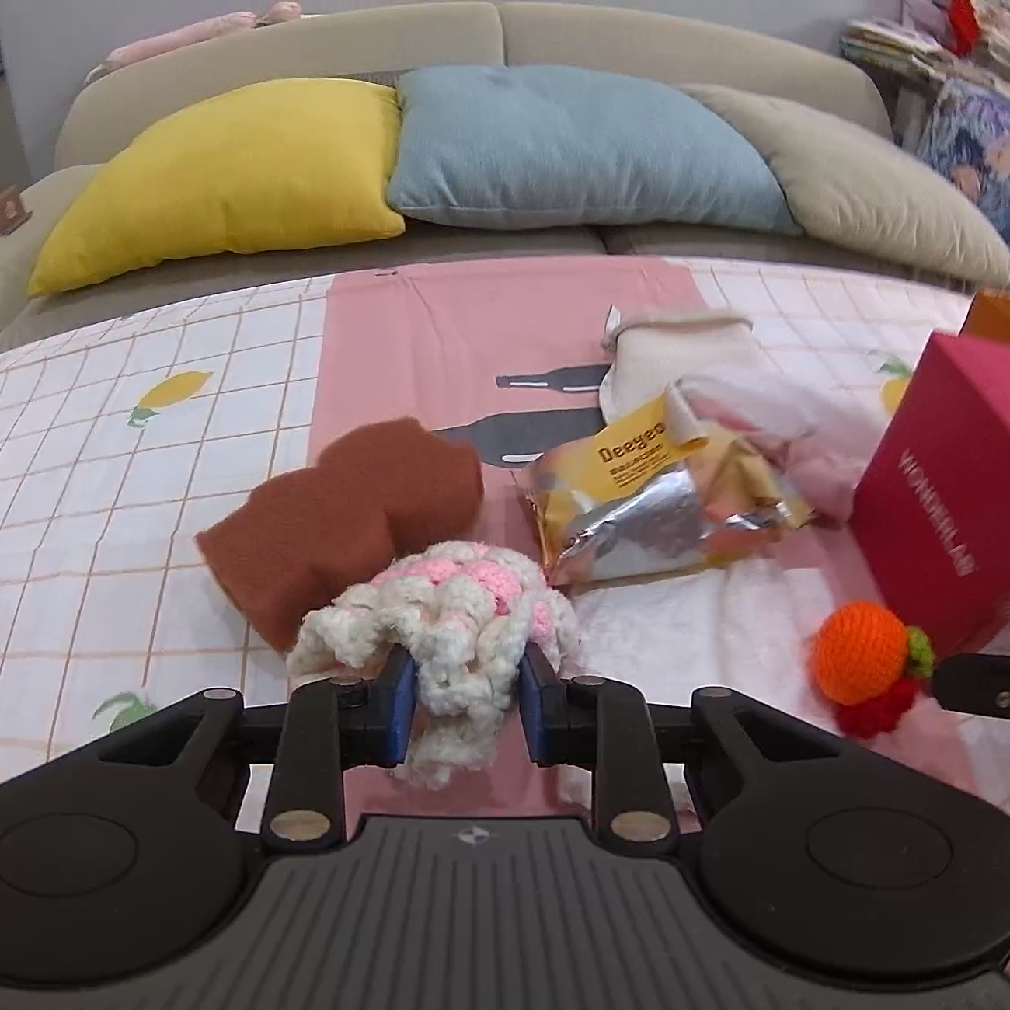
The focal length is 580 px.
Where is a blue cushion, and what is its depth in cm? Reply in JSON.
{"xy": [506, 148], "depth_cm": 45.4}
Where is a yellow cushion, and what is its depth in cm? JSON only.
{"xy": [273, 162], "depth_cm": 44.8}
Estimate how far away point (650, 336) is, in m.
0.329
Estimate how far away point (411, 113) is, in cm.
51.3
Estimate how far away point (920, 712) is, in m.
0.192
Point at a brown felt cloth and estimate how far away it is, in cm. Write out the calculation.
Position in the image: (390, 489)
Endpoints: (228, 596), (464, 444)
Apparent size = √((464 − 228)² + (596 − 444)²) = 281 px
Physical size ≈ 11.7 cm
Distance = focal length × physical size / apparent size = 580 × 11.7 / 281 = 24.1 cm
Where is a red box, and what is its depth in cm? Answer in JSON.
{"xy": [968, 506], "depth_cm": 17.0}
